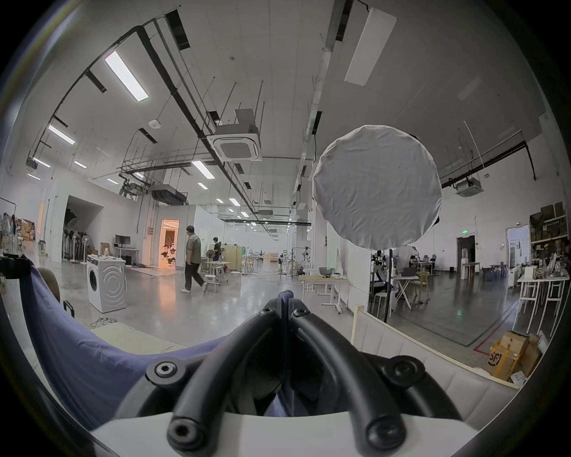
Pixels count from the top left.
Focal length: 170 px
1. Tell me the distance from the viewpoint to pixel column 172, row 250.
632.5 centimeters
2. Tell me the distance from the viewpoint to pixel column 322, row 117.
428.5 centimeters
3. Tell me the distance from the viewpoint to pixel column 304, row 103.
387.8 centimeters
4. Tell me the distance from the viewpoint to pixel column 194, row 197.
716.3 centimeters
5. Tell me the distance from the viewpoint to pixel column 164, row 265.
610.6 centimeters
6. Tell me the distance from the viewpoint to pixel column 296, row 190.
774.7 centimeters
